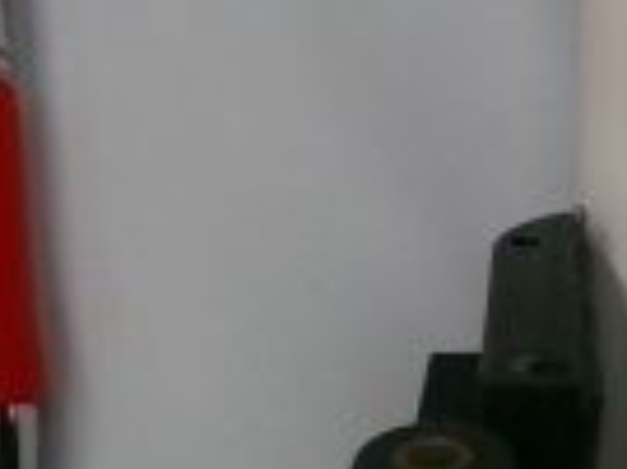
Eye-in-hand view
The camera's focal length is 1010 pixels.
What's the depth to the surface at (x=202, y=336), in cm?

About 12.1 centimeters

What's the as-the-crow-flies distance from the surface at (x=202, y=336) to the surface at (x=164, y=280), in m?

About 0.008 meters

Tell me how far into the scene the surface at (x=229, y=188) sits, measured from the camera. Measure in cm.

About 12.5 centimeters

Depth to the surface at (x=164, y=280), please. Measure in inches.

About 4.9 inches

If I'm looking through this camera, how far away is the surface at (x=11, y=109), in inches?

About 5.1 inches

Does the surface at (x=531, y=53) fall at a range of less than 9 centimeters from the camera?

No

